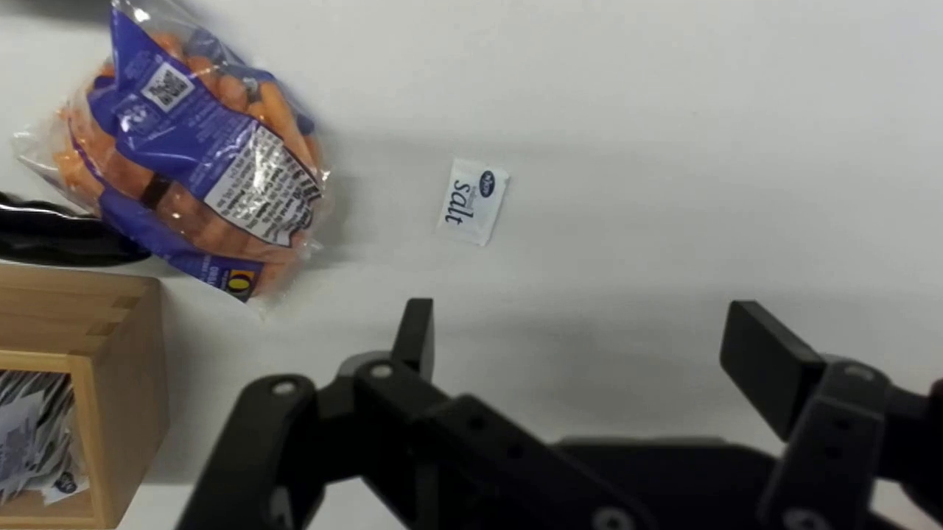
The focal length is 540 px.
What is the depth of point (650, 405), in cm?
32.4
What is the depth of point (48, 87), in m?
0.205
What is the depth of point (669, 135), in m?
0.247
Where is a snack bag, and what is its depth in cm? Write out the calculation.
Location: (178, 148)
Opposite edges: (132, 238), (253, 68)
Size in pixels = √((253 - 132)² + (238 - 68)²) = 209 px
Actual size ≈ 7.9 cm
Distance from the camera = focal length × actual size / size in pixels = 540 × 7.9 / 209 = 20.4 cm
